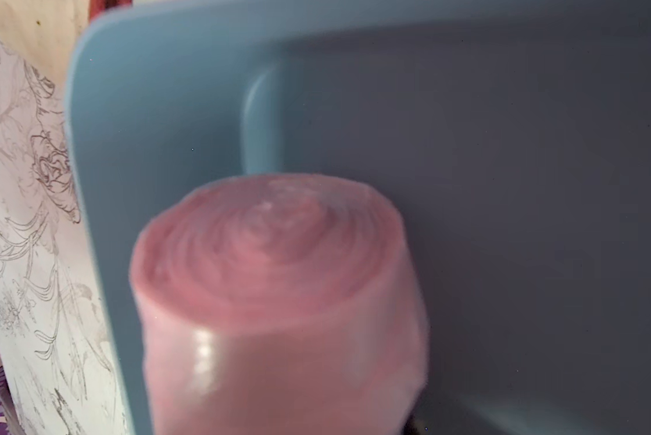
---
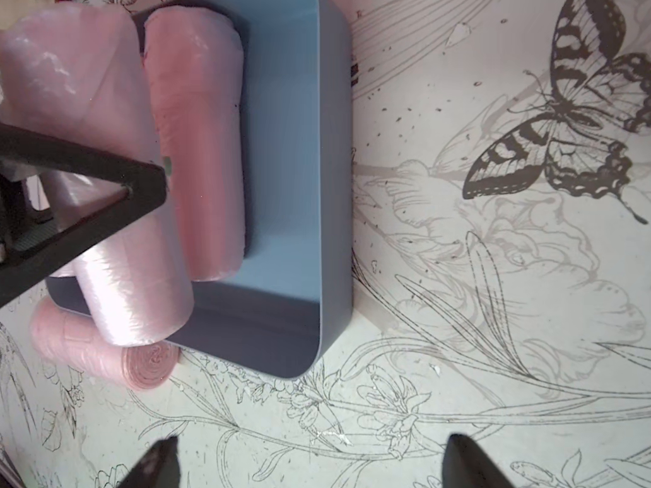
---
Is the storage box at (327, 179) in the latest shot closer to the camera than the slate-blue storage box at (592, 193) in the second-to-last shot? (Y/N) N
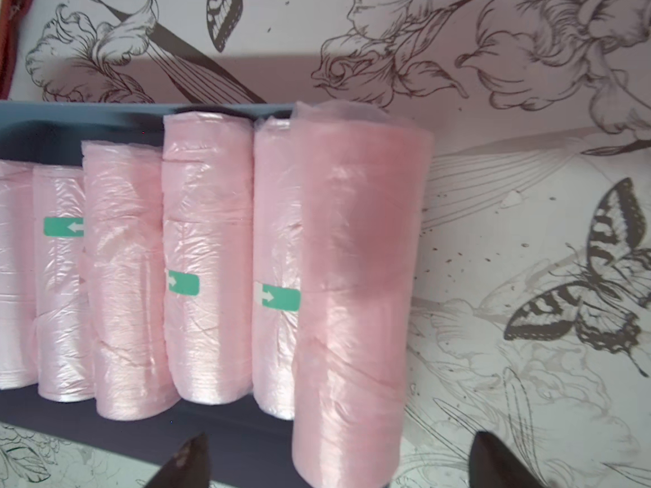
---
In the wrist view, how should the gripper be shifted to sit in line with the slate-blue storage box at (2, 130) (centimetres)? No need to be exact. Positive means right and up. [-21, +4]
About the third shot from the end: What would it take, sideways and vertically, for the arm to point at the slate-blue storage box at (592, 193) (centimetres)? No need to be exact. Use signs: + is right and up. [+5, +6]
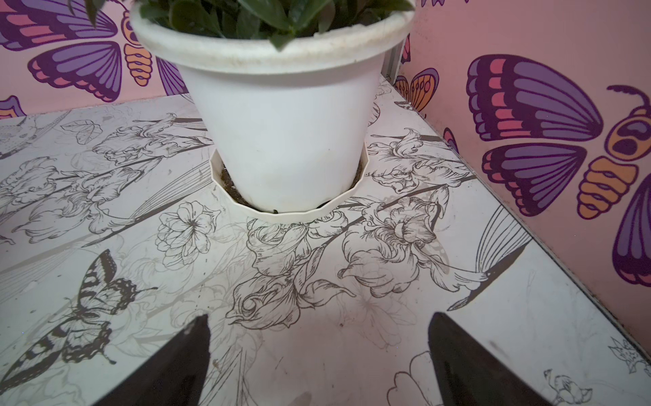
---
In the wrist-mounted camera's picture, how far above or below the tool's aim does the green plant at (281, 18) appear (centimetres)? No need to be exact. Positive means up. +11
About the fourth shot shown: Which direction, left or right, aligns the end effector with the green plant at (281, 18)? left
